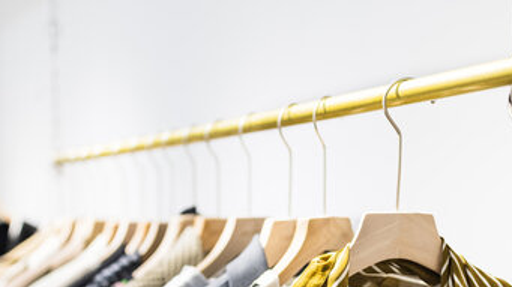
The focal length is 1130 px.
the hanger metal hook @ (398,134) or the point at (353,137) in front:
the hanger metal hook @ (398,134)
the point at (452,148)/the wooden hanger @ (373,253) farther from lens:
the point at (452,148)
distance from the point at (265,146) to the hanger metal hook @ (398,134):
0.8 metres
